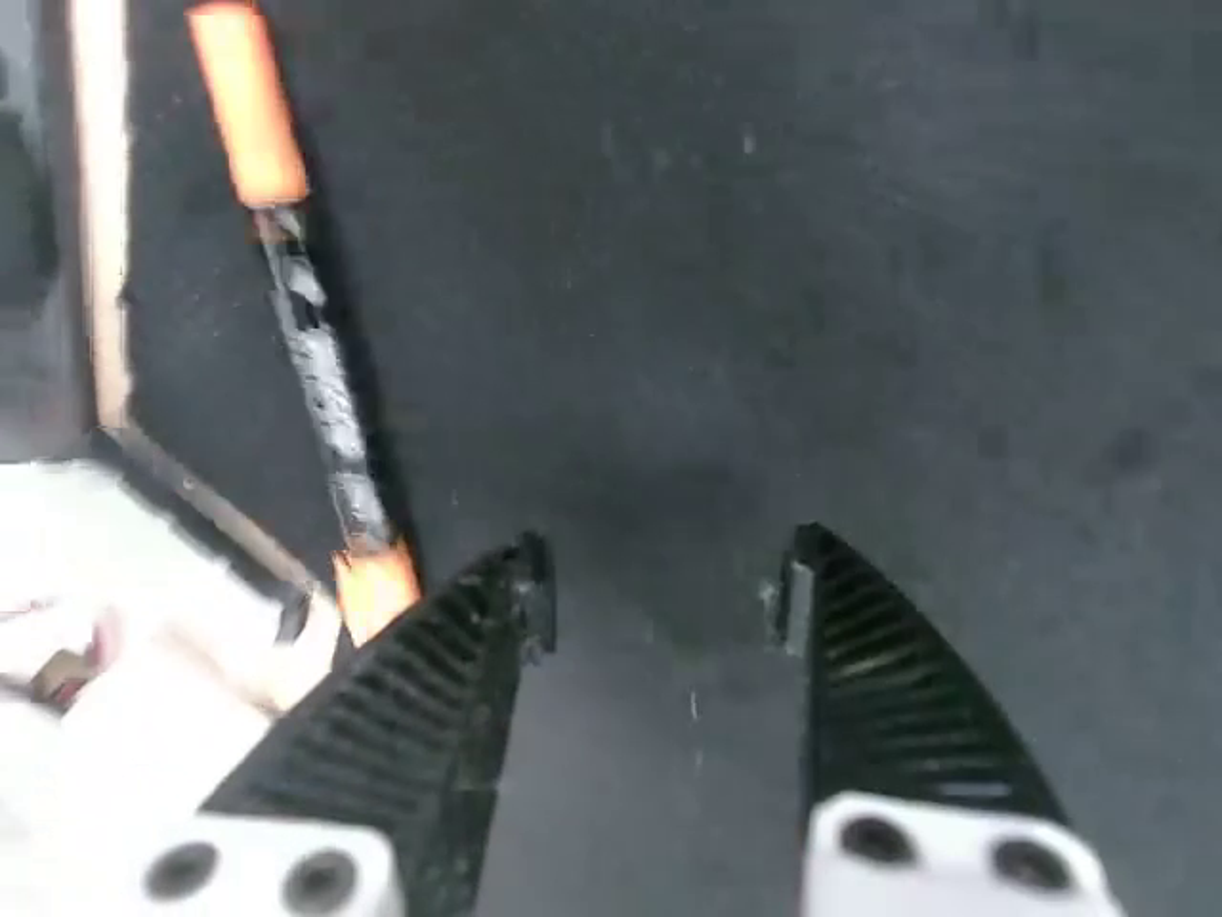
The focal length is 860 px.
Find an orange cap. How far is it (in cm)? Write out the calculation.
Location: (235, 56)
Edges: (214, 112), (282, 93)
Span in the image = √((282 − 214)² + (112 − 93)²) = 71 px
Actual span ≈ 1.1 cm
Depth = focal length × actual span / span in the image = 860 × 1.1 / 71 = 13.3 cm
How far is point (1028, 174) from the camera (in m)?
0.121
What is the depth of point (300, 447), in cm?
17.4
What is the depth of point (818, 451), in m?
0.152
